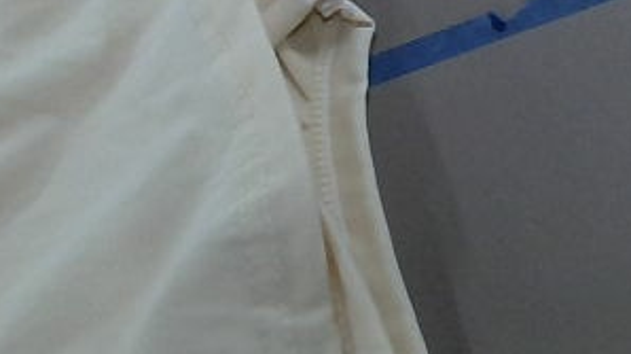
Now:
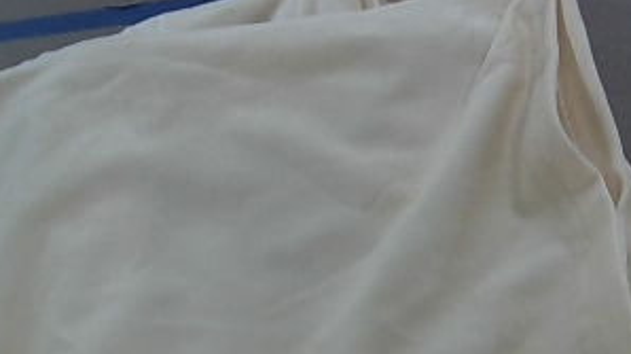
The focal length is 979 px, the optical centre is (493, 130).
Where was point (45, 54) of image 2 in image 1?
out of view
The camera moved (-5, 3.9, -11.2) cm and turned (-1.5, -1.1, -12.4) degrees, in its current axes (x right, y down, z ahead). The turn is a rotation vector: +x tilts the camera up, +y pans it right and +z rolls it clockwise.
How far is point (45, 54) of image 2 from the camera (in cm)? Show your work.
In image 1: out of view, so can't triangulate
Depth by eye ≈ 41.3 cm
